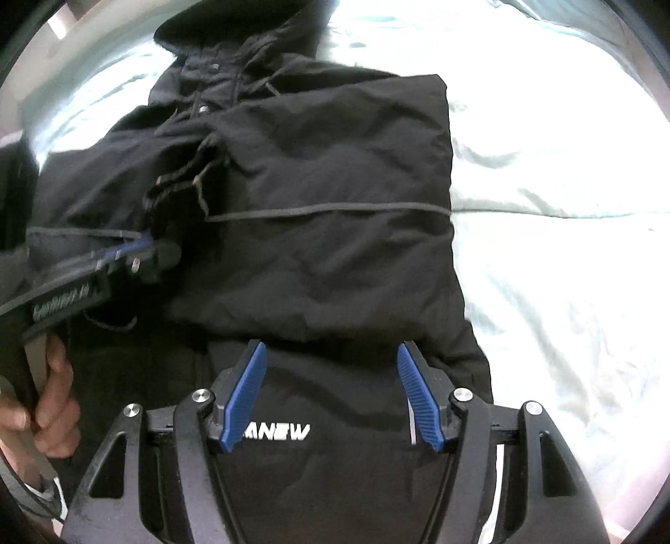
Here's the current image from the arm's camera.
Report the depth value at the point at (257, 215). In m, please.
0.213 m

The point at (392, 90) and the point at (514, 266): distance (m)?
0.214 m

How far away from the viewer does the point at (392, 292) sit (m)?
0.191 m

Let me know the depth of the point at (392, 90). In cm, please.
20.9 cm

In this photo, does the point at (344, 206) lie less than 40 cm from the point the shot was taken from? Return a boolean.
True

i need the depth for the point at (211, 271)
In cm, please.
21.1 cm

